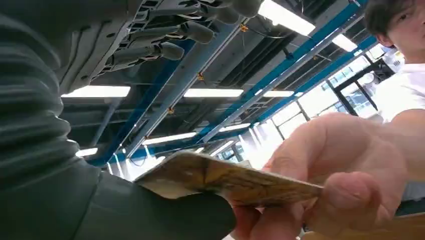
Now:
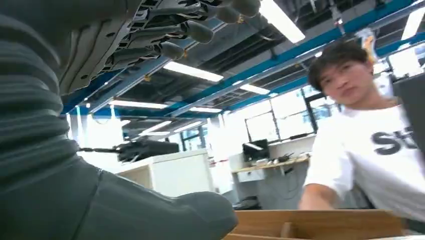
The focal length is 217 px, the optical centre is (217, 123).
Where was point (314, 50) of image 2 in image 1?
[328, 37]
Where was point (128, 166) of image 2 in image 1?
hidden
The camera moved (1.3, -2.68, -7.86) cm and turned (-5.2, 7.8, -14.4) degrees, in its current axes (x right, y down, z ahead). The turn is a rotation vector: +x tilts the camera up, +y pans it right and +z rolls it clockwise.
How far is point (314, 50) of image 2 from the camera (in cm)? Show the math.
Same point in image 1: (328, 37)
Lens distortion: small
Without the rotation = (328, 37) rotated by (5.2, -7.8, 14.4) degrees = (315, 46)
Disparity in y = 46 - 50 = -4 px, too small to triangulate
Depth ≈ 294.7 cm
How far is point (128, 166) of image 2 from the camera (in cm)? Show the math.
Same point in image 1: hidden, so can't triangulate
Depth ≈ 58.5 cm
